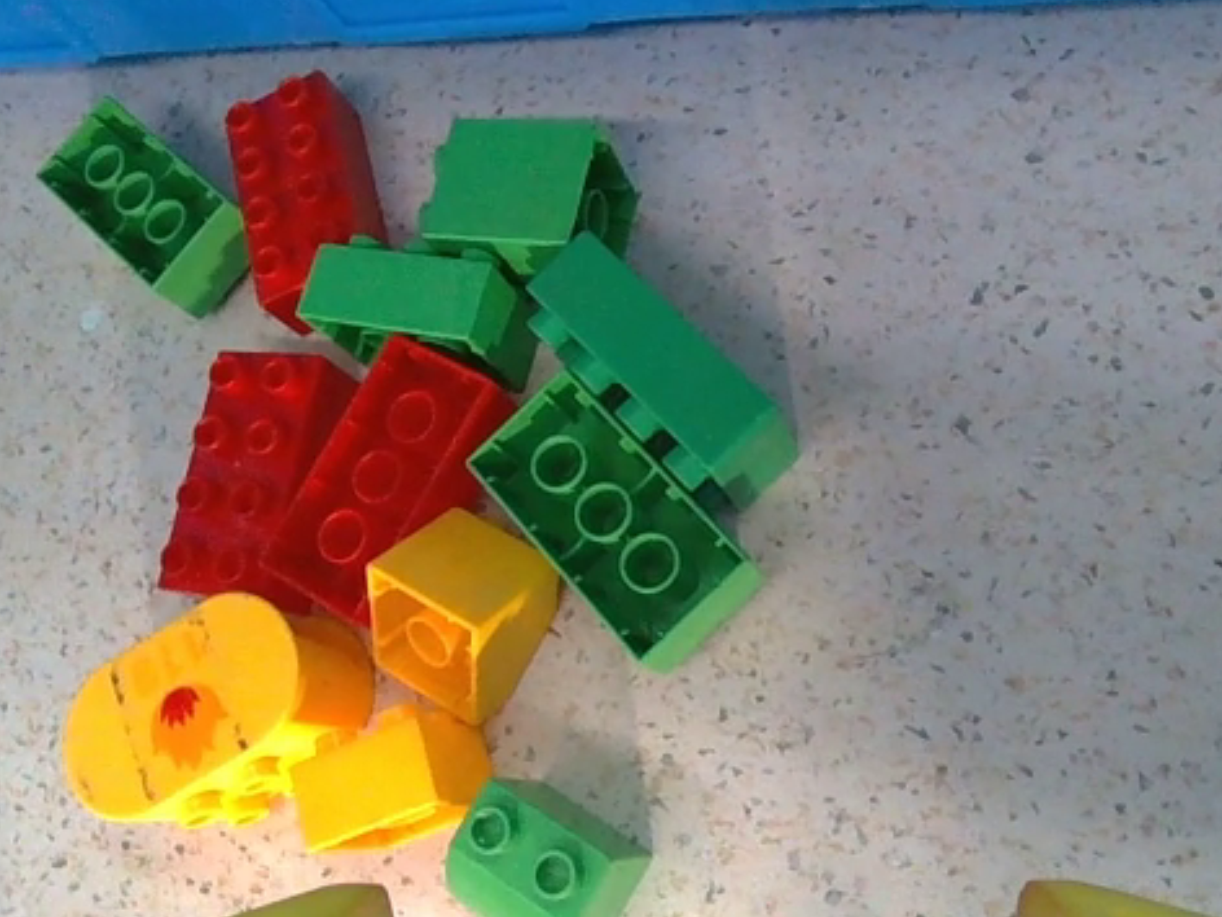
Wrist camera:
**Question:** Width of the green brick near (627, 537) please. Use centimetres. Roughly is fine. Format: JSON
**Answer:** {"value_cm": 3}

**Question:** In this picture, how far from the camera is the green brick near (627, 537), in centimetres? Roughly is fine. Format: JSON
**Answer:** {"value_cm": 22}

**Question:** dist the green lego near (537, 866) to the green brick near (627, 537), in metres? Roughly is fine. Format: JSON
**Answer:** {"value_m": 0.07}

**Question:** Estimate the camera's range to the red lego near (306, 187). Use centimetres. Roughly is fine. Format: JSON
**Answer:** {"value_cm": 26}

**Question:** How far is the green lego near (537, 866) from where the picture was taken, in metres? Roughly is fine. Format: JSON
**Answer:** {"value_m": 0.19}

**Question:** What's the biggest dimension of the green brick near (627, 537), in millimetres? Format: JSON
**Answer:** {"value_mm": 67}

